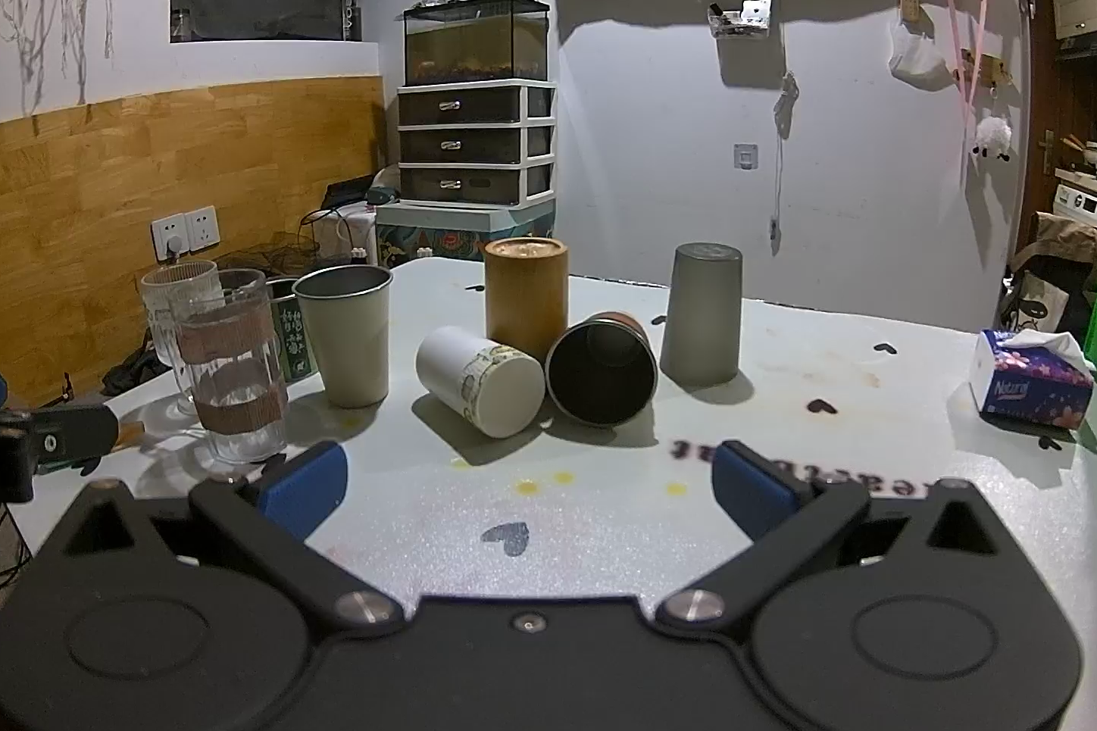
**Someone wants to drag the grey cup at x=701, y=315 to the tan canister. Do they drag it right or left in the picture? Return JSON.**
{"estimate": "left"}

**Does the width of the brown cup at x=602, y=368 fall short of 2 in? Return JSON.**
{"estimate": false}

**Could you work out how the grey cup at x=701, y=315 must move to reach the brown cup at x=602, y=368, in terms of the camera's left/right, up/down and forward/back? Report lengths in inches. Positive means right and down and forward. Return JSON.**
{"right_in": -3.7, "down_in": 1.5, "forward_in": -2.2}

